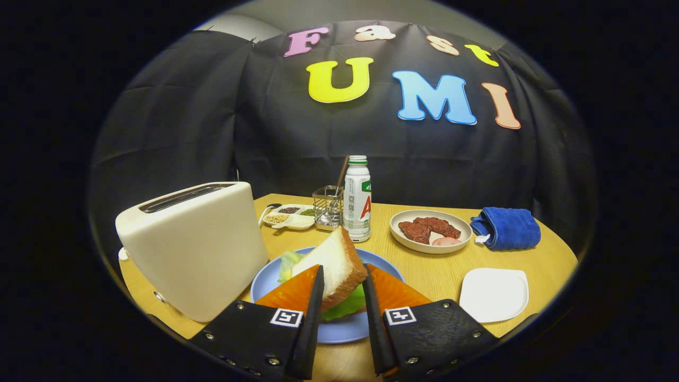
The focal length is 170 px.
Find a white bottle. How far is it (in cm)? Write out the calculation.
Location: (357, 179)
Edge pixels: (343, 198), (371, 198)
Size in the image = 371 - 343 = 28 px
Physical size ~ 6.0 cm
Distance from the camera = focal length * physical size / size in the image = 170 * 6.0 / 28 = 36.4 cm
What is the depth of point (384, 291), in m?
0.090
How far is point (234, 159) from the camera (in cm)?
80.7
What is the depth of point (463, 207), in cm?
64.1
